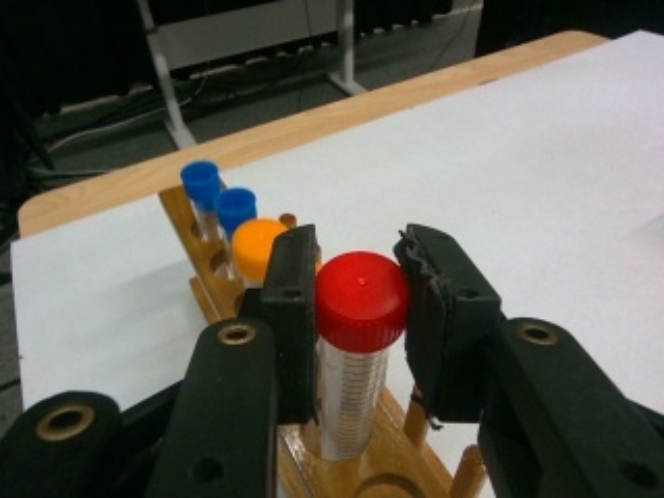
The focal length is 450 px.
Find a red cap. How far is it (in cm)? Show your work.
Location: (362, 291)
Opposite edges: (362, 252), (362, 351)
Apparent span = 351 - 252 = 99 px
Physical span: about 2.1 cm
Distance from the camera = focal length * physical span / apparent span = 450 * 2.1 / 99 = 9.5 cm
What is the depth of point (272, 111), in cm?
183.9
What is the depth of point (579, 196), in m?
0.36
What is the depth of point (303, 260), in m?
0.09
